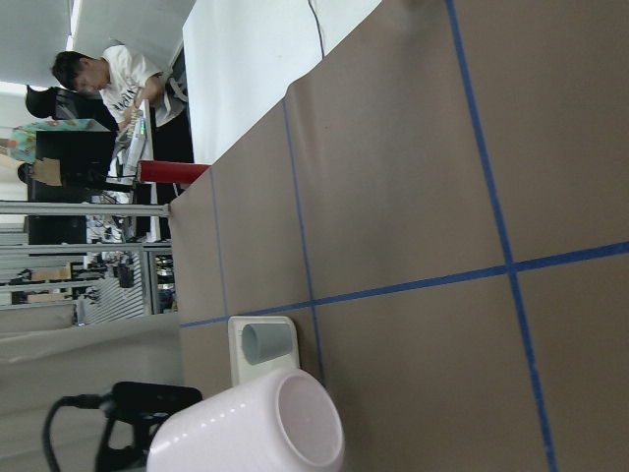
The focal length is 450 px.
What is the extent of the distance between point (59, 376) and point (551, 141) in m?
1.91

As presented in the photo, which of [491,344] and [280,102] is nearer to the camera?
[491,344]

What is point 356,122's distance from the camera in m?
0.70

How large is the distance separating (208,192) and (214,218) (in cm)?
8.2

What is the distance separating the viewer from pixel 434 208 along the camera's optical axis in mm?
574

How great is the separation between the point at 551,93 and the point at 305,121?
0.46m

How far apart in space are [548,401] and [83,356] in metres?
1.81

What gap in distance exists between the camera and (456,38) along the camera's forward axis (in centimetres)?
54.2

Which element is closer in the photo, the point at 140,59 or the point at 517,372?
the point at 517,372

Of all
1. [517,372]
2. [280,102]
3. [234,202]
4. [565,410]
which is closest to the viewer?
[565,410]

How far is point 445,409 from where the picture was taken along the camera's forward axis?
22.26 inches

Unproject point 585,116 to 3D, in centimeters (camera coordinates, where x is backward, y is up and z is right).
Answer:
(-42.2, 11.0, 25.1)

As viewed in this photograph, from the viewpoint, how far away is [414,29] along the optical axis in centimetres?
59.7

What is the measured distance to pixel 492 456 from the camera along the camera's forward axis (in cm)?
51.0

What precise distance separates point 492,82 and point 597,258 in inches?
8.60

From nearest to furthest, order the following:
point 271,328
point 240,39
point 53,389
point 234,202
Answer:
point 271,328 < point 234,202 < point 240,39 < point 53,389

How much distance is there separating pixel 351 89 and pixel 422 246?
28.1 centimetres

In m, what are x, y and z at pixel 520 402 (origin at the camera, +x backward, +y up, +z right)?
(-0.482, -0.178, 0.217)

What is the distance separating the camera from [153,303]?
6.771 ft

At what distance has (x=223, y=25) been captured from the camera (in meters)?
1.38

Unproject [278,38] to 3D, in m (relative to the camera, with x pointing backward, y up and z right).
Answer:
(-1.106, 0.476, -0.090)

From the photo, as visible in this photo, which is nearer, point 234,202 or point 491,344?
point 491,344

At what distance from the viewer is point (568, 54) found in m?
0.43
